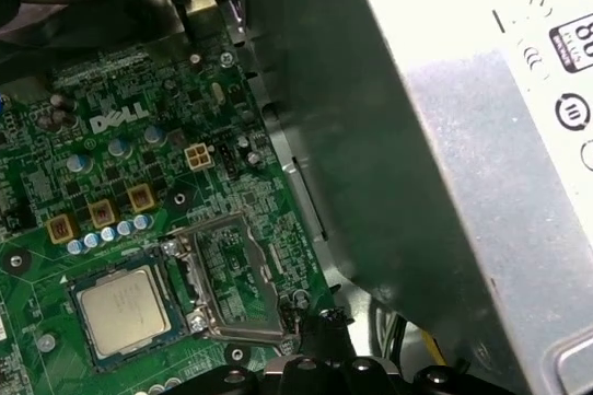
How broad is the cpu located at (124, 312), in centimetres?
About 3.4 centimetres.
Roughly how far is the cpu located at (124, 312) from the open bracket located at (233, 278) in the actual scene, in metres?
About 0.049 metres.
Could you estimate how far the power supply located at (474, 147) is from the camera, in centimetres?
About 7.0 centimetres.
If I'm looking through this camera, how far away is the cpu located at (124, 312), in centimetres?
About 18.8 centimetres.
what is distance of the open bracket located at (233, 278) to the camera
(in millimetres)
About 200 millimetres.
